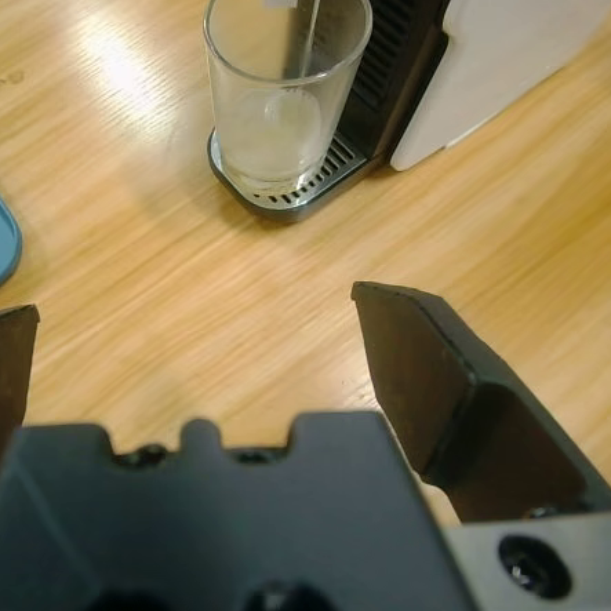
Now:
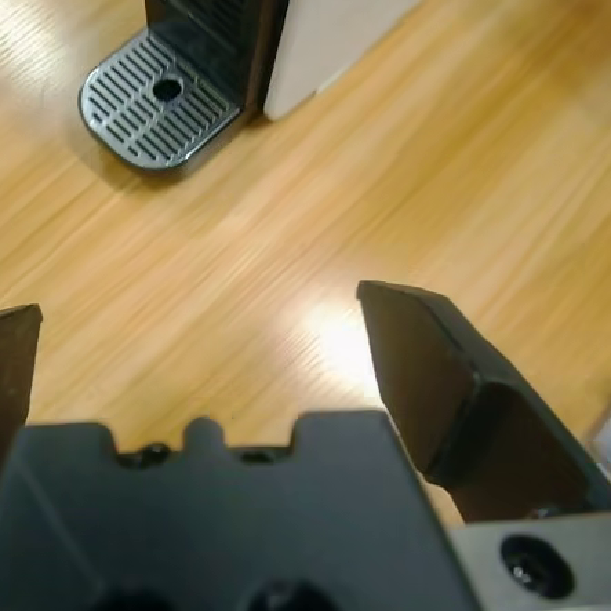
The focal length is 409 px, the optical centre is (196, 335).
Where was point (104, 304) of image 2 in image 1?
[205, 335]
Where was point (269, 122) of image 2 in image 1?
[393, 173]
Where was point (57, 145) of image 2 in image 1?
[179, 181]
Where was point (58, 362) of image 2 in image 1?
[153, 386]
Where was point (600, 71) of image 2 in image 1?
out of view
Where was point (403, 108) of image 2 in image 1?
[541, 169]
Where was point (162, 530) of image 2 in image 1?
on the gripper
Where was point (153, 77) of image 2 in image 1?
hidden
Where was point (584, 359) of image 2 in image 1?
out of view
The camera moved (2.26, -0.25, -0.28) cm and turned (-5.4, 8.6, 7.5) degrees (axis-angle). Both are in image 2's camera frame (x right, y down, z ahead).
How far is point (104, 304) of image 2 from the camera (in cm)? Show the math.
Same point in image 1: (205, 335)
Lens distortion: small
Without the rotation = (205, 335) rotated by (5.4, -8.6, -7.5) degrees = (141, 299)
Parallax in x = 141 - 104 = 37 px
Pixels from centre = 141 - 196 = -55 px
Depth = (focal length * move right - pixels from centre * move ahead) / parallax = (409 * 2.26 - (-55) * (-0.28)) / 37 = (924.34 - 15.4) / 37 = 908.94 / 37 = 24.6 cm
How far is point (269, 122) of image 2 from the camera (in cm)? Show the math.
Same point in image 1: (393, 173)
Lens distortion: small
Without the rotation = (393, 173) rotated by (5.4, -8.6, -7.5) degrees = (304, 117)
Parallax in x = 304 - 269 = 35 px
Pixels from centre = 304 - 196 = 108 px
Depth = (focal length * move right - pixels from centre * move ahead) / parallax = (409 * 2.26 - 108 * (-0.28)) / 35 = (924.34 - (-30.24)) / 35 = 954.58 / 35 = 27.3 cm
